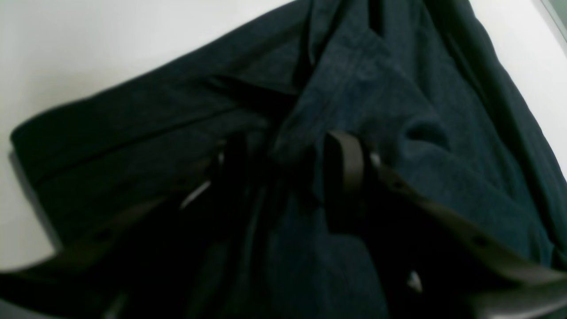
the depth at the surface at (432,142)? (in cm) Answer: approximately 16.2 cm
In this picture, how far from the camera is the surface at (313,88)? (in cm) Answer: approximately 13.2 cm
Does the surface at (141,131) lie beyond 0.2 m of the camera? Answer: no
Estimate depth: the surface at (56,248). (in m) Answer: approximately 0.087 m
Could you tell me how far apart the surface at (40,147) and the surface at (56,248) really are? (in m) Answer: approximately 0.039 m
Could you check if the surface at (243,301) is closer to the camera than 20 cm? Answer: yes
